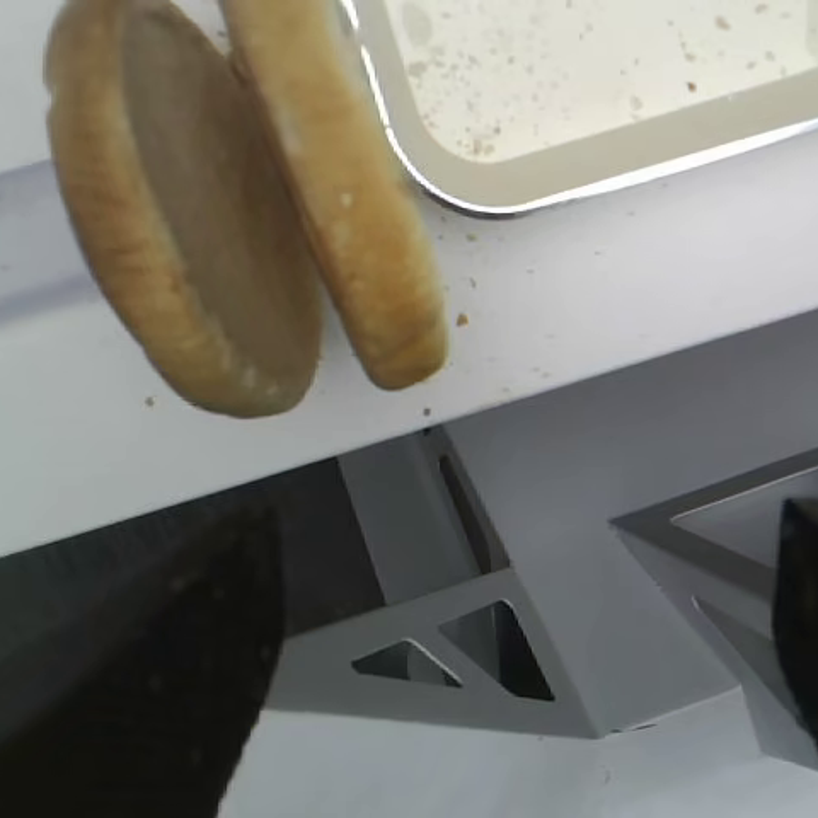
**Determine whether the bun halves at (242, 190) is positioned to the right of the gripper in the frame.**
nope

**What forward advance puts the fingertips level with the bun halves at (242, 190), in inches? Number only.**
2.8

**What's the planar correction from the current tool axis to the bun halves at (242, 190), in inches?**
left 2.3, up 1.7

